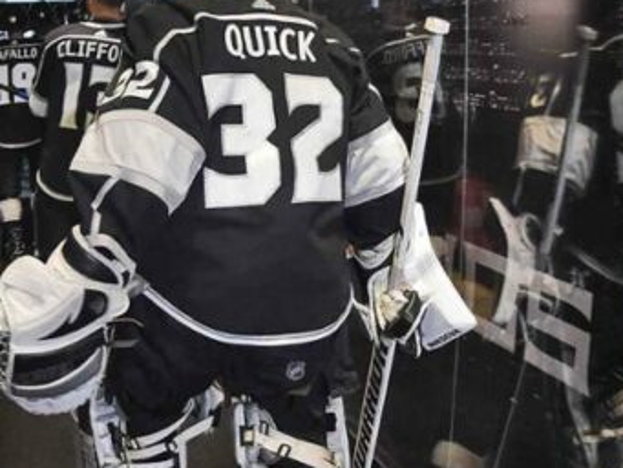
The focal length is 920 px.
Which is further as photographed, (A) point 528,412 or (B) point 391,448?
(B) point 391,448

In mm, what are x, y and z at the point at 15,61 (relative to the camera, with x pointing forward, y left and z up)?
(4918, 1586, 922)

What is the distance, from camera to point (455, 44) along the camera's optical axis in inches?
91.4

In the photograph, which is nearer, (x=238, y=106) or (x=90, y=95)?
(x=238, y=106)

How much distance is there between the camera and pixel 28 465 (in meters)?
3.02

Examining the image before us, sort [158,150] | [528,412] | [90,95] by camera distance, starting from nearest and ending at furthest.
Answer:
[158,150] → [528,412] → [90,95]

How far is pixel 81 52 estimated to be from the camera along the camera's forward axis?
9.13 ft

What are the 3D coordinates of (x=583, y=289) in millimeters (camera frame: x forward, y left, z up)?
(1831, -533, -111)

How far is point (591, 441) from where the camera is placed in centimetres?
183

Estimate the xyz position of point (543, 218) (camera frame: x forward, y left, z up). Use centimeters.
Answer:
(197, -49, 3)

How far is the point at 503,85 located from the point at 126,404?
1.13 m

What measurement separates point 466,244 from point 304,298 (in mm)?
630

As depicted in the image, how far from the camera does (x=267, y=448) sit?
80.8 inches

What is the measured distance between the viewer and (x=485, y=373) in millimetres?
2268

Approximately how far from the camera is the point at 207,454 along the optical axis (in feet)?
10.4

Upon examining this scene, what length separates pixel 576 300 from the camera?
186 cm

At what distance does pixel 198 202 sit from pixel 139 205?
5.8 inches

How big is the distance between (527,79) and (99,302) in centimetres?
101

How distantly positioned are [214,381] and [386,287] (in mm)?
446

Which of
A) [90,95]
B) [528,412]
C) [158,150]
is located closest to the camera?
[158,150]

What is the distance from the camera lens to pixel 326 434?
2141mm

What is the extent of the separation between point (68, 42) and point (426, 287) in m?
1.41

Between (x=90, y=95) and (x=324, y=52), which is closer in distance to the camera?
(x=324, y=52)
